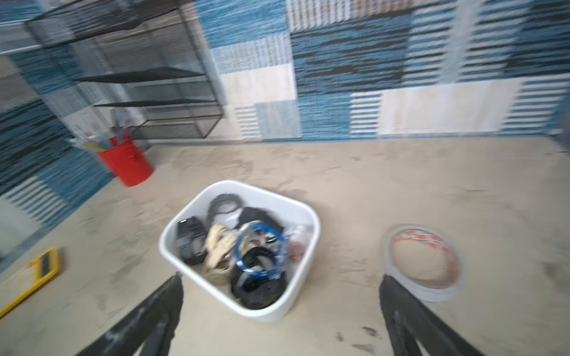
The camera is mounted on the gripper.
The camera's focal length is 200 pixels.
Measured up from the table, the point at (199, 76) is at 0.193 meters.
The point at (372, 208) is 0.000 meters above the table.
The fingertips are 0.213 meters off the table.
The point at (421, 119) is 0.032 meters above the table.
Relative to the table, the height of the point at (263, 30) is 0.263 meters.
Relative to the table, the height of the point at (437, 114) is 0.041 meters.
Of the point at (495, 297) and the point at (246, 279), the point at (495, 297) is lower.
